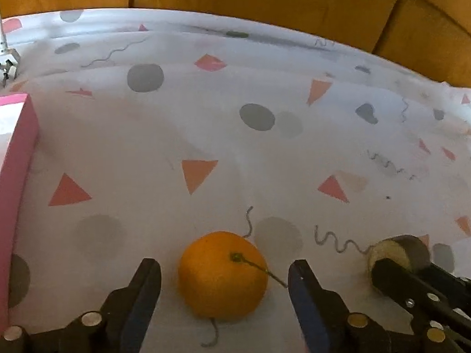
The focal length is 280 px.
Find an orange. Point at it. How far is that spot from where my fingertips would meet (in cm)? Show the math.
Where the fingertips would meet: at (222, 263), depth: about 13.1 cm
Orange: at (222, 274), depth: about 11.4 cm
Forward = object depth - fingertip depth = 11.4 - 13.1 = -1.7 cm
Right of the fingertips: about 0.0 cm
Down from the fingertips: about 0.1 cm
Straight-line distance = sqrt(forward^2 + right^2 + down^2) = sqrt((-1.7)^2 + 0.0^2 + 0.1^2) = 1.7 cm
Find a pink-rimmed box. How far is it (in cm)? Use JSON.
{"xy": [8, 192], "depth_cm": 11.3}
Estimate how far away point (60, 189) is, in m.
0.146
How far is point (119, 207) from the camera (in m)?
0.150
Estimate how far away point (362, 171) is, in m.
0.220
